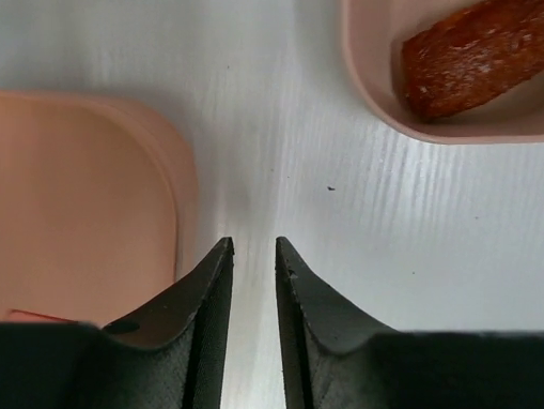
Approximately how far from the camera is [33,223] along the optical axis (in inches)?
5.70

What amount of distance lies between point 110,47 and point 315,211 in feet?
0.381

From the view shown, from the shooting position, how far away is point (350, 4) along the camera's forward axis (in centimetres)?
15.7

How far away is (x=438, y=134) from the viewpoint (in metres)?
0.145

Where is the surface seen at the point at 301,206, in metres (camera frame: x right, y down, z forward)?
(0.014, 0.001, 0.194)

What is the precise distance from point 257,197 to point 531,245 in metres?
0.129

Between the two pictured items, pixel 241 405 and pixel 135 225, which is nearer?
pixel 135 225

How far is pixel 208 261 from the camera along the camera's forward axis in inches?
4.68

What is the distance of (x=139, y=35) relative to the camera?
174 millimetres

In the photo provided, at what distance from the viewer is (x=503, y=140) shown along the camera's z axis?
0.141 metres

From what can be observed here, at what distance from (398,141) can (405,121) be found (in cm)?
1.6

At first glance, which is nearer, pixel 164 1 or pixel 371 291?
pixel 164 1

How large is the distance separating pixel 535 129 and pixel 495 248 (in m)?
0.070

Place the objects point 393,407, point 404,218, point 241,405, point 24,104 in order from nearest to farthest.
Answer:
point 393,407
point 24,104
point 404,218
point 241,405

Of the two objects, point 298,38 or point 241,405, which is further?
point 241,405

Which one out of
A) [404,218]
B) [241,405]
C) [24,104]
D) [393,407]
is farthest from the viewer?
[241,405]

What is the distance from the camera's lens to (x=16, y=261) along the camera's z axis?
0.488 feet

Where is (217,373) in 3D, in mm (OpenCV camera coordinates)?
(-15, 45, 113)

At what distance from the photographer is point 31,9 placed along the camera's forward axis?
17.2cm

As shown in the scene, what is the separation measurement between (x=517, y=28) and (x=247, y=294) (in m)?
0.159

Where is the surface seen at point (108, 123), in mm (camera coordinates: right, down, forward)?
(-53, -26, 132)

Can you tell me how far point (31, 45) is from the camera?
6.95 inches

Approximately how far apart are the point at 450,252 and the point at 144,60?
0.536 feet
